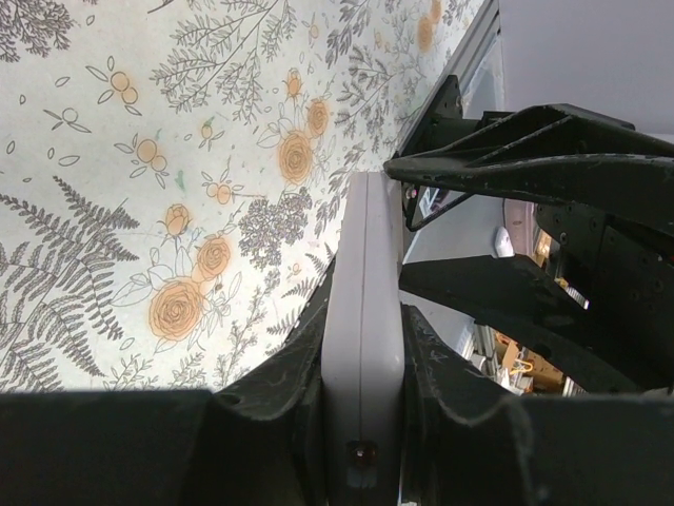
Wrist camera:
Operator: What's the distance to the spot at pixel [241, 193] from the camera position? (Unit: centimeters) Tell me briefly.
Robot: Estimated at 32.2 centimetres.
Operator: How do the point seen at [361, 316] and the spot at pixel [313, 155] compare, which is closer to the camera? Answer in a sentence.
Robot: Pretty sure it's the point seen at [361, 316].
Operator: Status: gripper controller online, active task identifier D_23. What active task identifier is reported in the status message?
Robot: The active task identifier is D_23.
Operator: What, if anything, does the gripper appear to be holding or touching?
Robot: A long, smooth grey object
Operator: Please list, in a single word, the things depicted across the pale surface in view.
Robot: Plants
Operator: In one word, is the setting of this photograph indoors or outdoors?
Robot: Indoors
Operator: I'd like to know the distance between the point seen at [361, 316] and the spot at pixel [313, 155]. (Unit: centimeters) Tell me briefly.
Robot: Around 30.2 centimetres.
